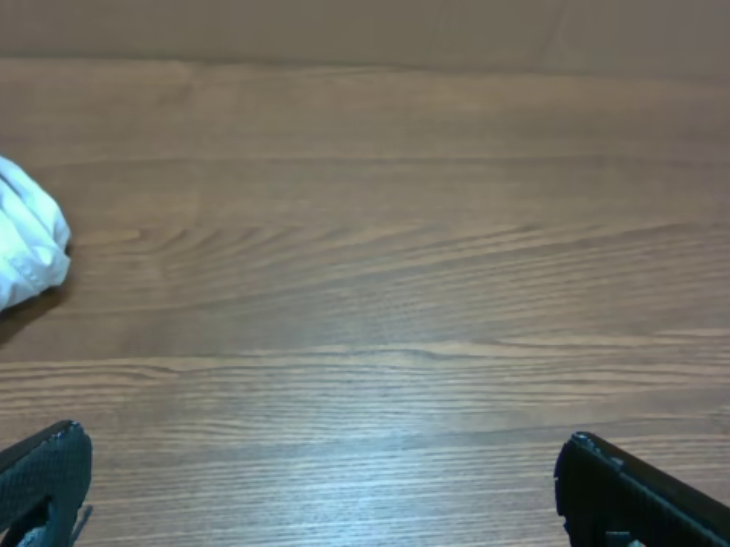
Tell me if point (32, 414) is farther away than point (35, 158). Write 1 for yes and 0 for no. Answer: 0
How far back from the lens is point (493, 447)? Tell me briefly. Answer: 35.8 cm or so.
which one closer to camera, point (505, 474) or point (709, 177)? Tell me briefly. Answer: Going with point (505, 474).
